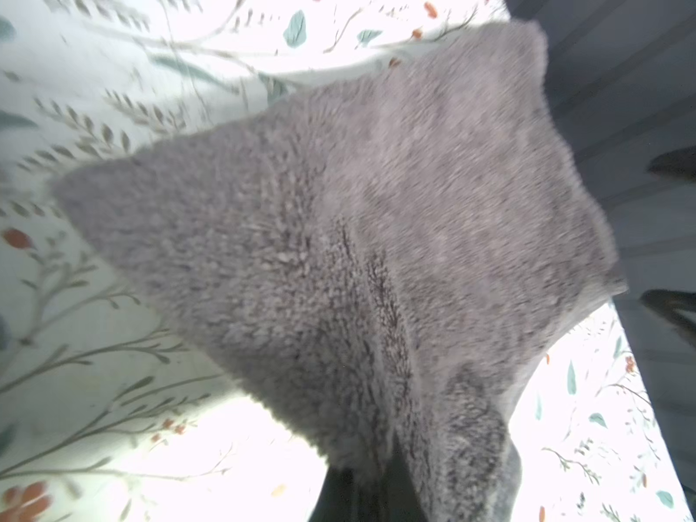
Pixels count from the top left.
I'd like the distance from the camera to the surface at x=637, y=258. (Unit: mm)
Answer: The depth is 297 mm.
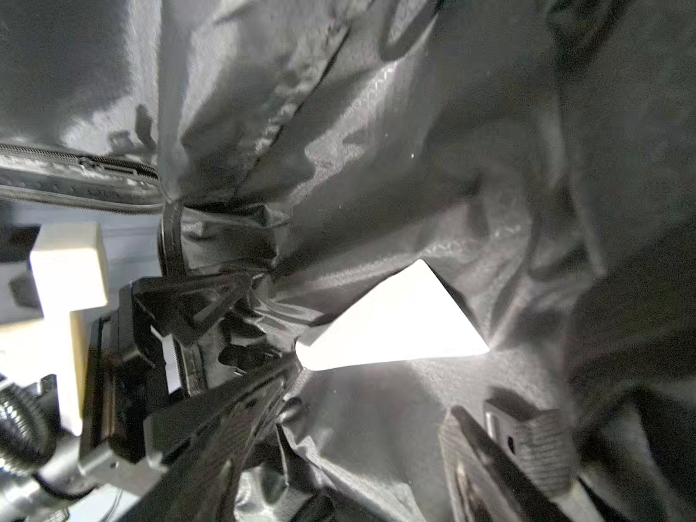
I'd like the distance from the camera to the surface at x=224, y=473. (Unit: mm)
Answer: The depth is 72 mm.
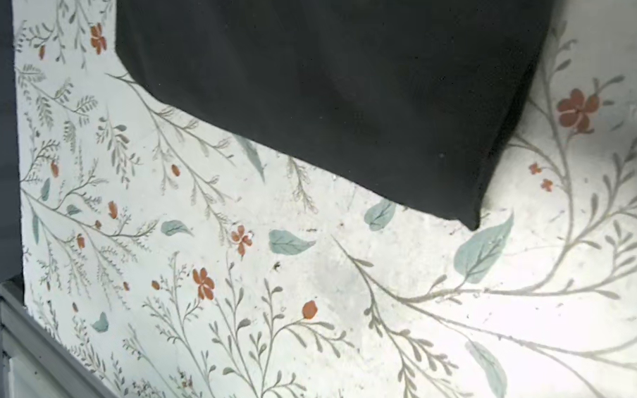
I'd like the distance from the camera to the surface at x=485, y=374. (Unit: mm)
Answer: The depth is 178 mm.
